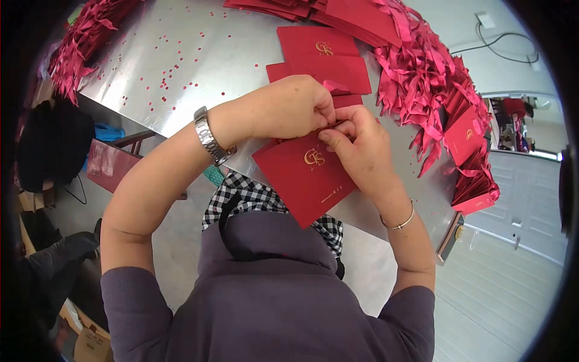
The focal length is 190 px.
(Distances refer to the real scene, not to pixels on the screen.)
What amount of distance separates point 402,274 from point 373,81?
0.363 m

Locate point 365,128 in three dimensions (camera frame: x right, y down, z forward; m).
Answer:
(0.080, -0.068, 0.182)

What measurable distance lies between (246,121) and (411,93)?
1.009 feet

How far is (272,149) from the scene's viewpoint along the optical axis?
0.751 ft

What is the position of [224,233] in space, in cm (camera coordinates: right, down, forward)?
(-12.6, 8.1, 32.2)

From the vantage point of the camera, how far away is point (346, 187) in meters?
0.291

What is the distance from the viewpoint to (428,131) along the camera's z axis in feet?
1.015

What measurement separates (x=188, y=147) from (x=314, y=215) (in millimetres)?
206

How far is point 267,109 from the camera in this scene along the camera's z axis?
0.144 metres

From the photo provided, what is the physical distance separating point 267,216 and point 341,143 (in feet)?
0.710

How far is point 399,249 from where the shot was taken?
0.840 feet

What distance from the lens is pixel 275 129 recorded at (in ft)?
0.519

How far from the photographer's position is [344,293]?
206mm

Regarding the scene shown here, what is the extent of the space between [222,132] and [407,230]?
261 millimetres

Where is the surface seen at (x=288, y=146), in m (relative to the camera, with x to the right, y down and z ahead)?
(-0.004, -0.057, 0.236)

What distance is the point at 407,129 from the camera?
12.26 inches

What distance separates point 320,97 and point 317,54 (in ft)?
0.470

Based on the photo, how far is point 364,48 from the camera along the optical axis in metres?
0.258
